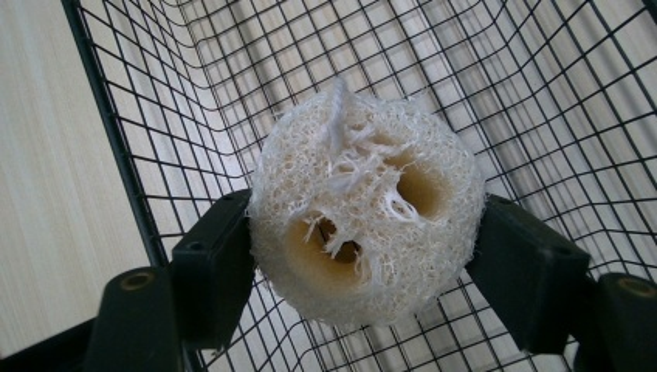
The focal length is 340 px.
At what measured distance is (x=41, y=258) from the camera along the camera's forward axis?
193 mm

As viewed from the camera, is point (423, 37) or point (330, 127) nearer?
point (330, 127)

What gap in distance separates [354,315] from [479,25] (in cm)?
15.2

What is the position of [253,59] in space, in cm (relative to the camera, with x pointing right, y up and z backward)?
(-4.0, 6.7, -18.0)

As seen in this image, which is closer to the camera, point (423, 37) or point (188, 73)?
point (423, 37)

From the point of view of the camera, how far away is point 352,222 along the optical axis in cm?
7.2

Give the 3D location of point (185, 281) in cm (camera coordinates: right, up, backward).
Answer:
(-2.8, -1.9, -6.6)

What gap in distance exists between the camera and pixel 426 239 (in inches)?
2.81

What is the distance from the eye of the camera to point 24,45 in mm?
205

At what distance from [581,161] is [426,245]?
12.4 centimetres

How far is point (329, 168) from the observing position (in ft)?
0.230

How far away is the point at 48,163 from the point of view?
19.7cm

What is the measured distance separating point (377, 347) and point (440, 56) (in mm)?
144

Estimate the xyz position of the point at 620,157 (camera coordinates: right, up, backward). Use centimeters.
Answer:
(12.9, 1.2, -14.7)

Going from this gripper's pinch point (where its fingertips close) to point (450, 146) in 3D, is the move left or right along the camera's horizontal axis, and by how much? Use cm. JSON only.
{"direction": "right", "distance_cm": 1.7}

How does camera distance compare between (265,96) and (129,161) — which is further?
(265,96)

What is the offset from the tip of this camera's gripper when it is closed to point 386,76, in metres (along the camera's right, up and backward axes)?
(0.020, 0.060, -0.054)

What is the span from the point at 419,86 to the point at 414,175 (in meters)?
0.107

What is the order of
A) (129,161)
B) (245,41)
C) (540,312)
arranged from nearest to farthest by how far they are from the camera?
(540,312) < (129,161) < (245,41)

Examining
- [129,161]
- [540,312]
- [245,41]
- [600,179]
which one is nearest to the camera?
[540,312]

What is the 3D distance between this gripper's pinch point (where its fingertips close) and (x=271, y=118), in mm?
85

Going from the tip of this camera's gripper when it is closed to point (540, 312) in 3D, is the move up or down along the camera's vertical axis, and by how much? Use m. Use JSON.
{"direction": "down", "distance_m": 0.019}

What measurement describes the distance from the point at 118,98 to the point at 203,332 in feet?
0.572

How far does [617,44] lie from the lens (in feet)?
0.334

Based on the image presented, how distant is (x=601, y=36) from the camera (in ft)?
0.498

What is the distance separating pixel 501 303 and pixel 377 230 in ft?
0.116

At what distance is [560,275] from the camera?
0.063 metres
